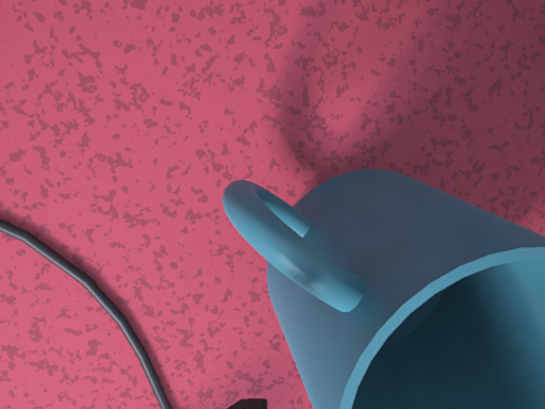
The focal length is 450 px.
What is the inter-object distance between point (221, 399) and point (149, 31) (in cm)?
15.6

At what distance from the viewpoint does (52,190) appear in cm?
16.4

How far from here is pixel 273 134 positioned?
174 mm

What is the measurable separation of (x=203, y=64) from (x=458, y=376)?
15.2 cm

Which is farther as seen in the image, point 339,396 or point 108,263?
point 108,263

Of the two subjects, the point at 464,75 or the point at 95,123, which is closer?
the point at 95,123

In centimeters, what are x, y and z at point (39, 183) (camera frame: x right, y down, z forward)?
(-8.4, -0.7, 16.3)

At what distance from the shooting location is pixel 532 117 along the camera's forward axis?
19.3cm

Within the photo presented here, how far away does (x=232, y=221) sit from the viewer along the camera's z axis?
0.117 m

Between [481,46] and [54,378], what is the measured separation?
0.718 feet

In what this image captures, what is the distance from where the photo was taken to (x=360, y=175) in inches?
6.97

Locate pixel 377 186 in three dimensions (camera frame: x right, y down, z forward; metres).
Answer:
(0.037, -0.006, 0.159)

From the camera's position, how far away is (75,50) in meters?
0.154

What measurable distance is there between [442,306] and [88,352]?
0.502ft

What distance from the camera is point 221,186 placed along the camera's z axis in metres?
0.176

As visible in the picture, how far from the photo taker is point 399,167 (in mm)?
188
